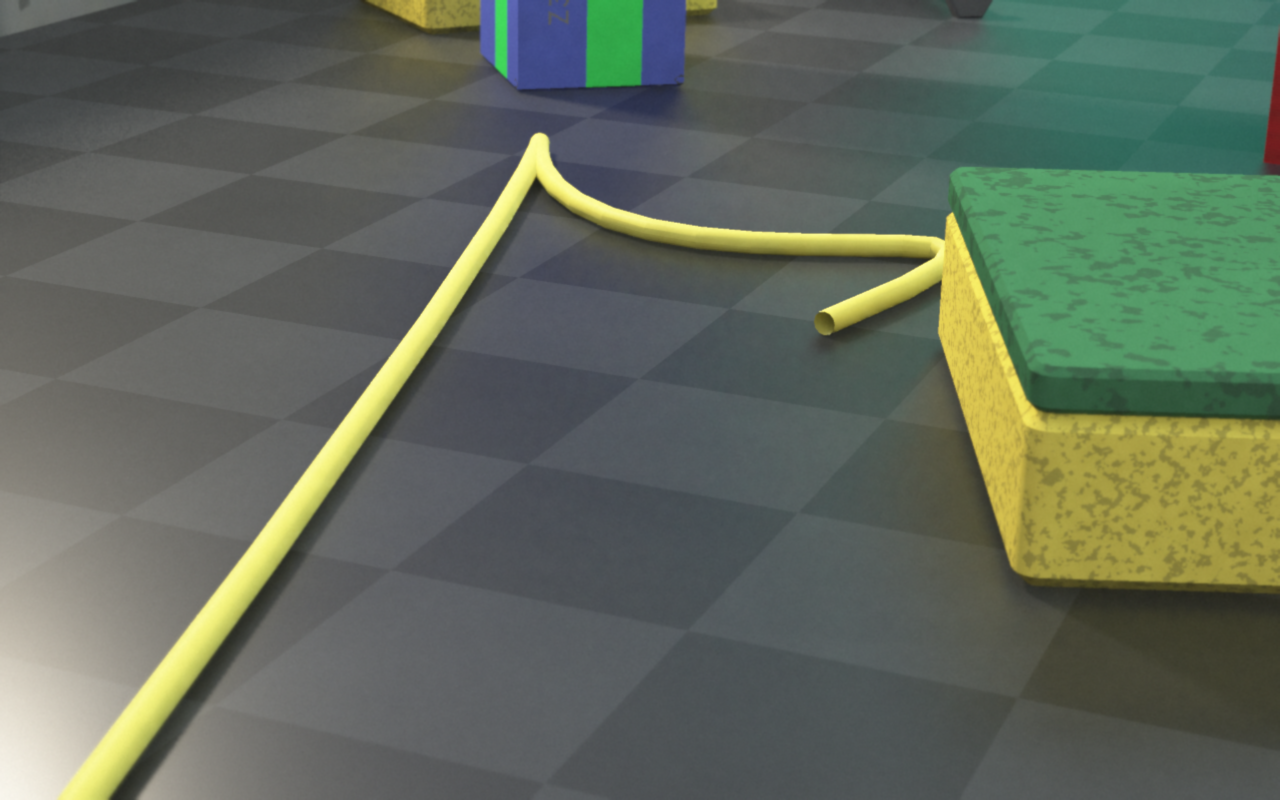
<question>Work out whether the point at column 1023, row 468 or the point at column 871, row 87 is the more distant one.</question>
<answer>point at column 871, row 87</answer>
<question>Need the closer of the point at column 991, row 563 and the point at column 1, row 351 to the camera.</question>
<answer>point at column 991, row 563</answer>
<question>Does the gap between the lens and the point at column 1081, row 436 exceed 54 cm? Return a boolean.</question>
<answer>false</answer>
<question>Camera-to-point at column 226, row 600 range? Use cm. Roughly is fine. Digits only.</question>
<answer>26</answer>
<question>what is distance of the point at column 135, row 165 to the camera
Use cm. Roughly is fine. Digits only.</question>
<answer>47</answer>
